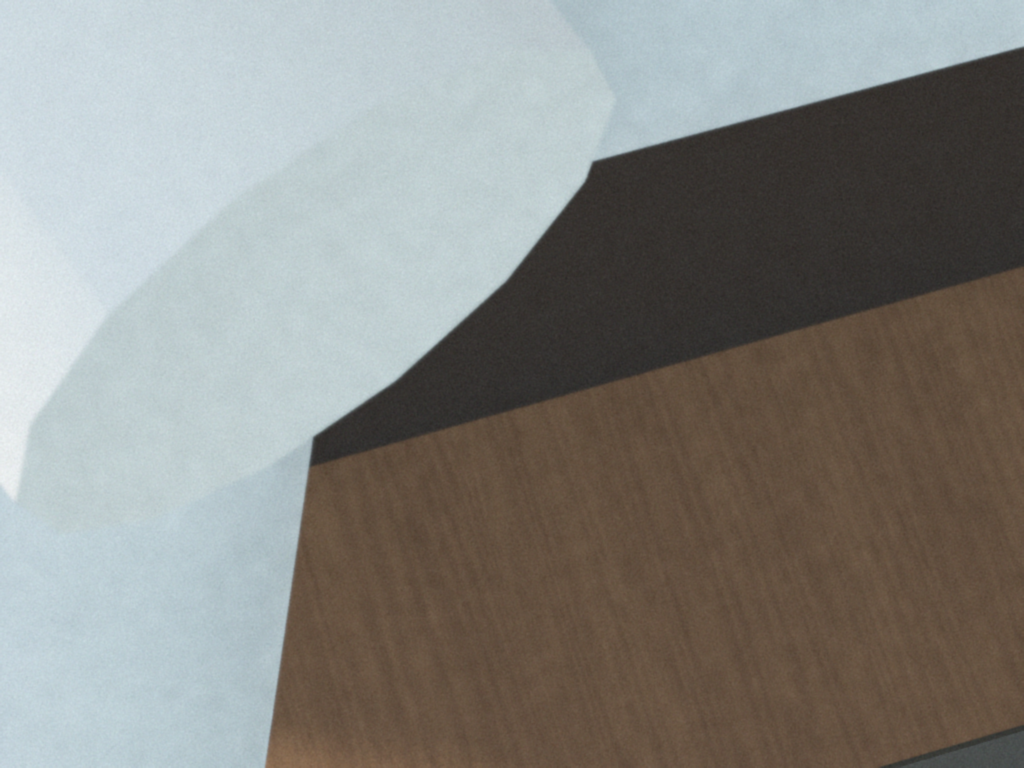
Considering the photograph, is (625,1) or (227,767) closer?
(625,1)

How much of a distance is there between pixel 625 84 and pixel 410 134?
0.069 metres

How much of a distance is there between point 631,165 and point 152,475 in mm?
1131

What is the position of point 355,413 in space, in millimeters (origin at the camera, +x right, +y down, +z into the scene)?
(-63, 12, 1738)

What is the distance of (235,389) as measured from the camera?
0.461 meters

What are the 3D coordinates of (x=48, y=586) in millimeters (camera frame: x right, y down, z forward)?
(-57, 25, 538)

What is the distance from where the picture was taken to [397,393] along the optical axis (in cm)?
173.2

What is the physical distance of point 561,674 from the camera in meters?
1.748

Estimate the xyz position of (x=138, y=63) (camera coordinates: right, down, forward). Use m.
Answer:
(-0.036, -0.031, 0.423)

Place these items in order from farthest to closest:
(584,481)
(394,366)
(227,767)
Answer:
1. (584,481)
2. (227,767)
3. (394,366)

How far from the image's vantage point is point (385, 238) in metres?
0.453

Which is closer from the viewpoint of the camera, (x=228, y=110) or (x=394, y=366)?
(x=228, y=110)

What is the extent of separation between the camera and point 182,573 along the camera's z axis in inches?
21.28

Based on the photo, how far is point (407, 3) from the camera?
430 mm

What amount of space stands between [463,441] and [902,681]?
20.4 cm

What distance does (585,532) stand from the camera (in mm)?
1770

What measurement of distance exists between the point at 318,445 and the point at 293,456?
47.89 inches

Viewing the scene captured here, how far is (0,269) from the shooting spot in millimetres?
429

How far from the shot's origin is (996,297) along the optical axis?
1.809 metres

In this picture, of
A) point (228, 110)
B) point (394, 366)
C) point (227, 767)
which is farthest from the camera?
point (227, 767)

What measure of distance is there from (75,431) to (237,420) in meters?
0.032

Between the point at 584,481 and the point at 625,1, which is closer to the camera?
the point at 625,1

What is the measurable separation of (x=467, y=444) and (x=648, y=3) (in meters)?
1.293
